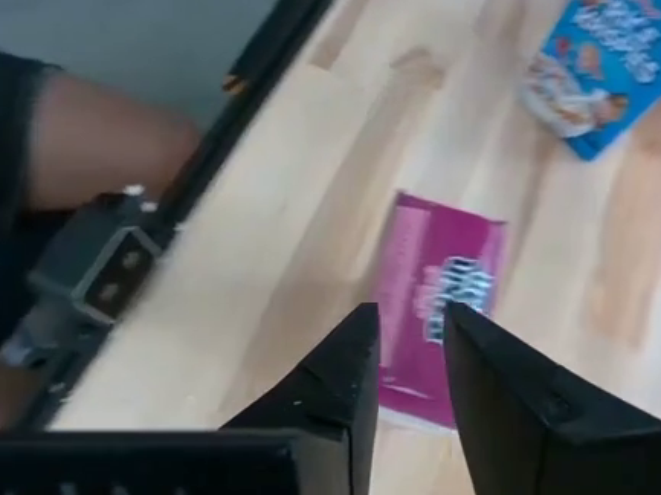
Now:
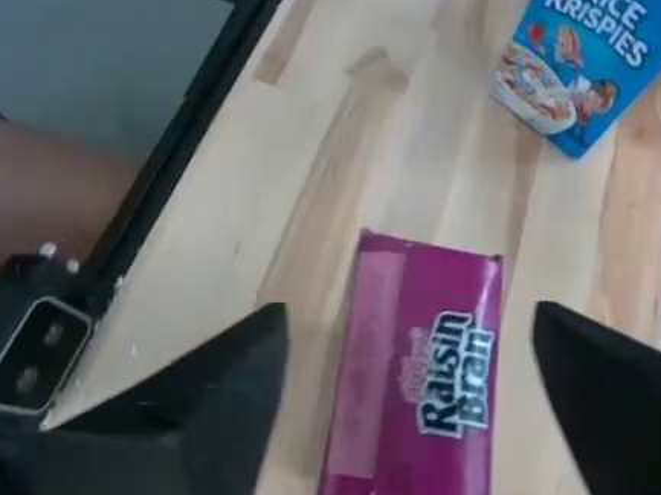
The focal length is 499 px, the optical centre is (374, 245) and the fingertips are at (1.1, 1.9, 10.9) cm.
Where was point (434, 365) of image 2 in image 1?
[442, 294]
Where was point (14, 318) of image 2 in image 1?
[107, 240]
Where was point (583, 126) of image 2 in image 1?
[597, 132]
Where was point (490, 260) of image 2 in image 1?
[496, 225]
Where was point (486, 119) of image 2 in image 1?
[511, 119]
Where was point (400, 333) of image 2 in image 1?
[419, 268]
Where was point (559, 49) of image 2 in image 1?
[581, 62]
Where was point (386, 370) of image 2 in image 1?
[406, 294]
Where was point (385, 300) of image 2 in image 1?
[411, 242]
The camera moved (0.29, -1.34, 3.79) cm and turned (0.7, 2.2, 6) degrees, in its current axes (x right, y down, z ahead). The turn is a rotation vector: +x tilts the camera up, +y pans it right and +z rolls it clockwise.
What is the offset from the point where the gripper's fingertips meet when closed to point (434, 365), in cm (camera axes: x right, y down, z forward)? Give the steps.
Match in image 1: (442, 294)
Lens distortion: small
With the camera's turn undone = (442, 294) rotated by (-0.7, -2.2, -6) degrees = (428, 294)
Shift in y = 294 - 365 = -71 px
Pixels from centre = 294 - 245 = 49 px
Depth = (focal length * move down - pixels from centre * move ahead) / shift = (499 * (-1.34) - 49 * 3.79) / (-71) = (-668.66 - 185.71) / (-71) = -854.37 / (-71) = 12.0 cm
Right of the camera = (x - centre x) * depth / focal length = (434 - 374) * 12.0 / 499 = 1.4 cm
Down from the camera = (y - centre y) * depth / focal length = (365 - 245) * 12.0 / 499 = 2.9 cm
Offset = (right, down, depth) - fingertips = (1.4, 2.9, 12.0) - (1.1, 1.9, 10.9) = (0.3, 1.0, 1.1) cm
If I closed now, would that point be between the fingertips? maybe
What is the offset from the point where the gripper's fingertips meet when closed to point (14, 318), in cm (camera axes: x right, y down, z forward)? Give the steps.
Match in image 1: (107, 240)
Lens distortion: small
With the camera's turn undone = (107, 240) rotated by (-0.7, -2.2, -6) degrees = (83, 276)
Shift in x = 83 - 14 = 69 px
Pixels from centre = 83 - 374 = -291 px
Depth = (focal length * move right - pixels from centre * move ahead) / shift = (499 * 0.29 - (-291) * 3.79) / 69 = (144.71 - (-1102.89)) / 69 = 1247.6 / 69 = 18.1 cm
Right of the camera: about -13.3 cm
Down from the camera: about 2.7 cm
Offset = (right, down, depth) - fingertips = (-13.3, 2.7, 18.1) - (1.1, 1.9, 10.9) = (-14.4, 0.8, 7.2) cm
If I closed now, would that point be between the fingertips? no
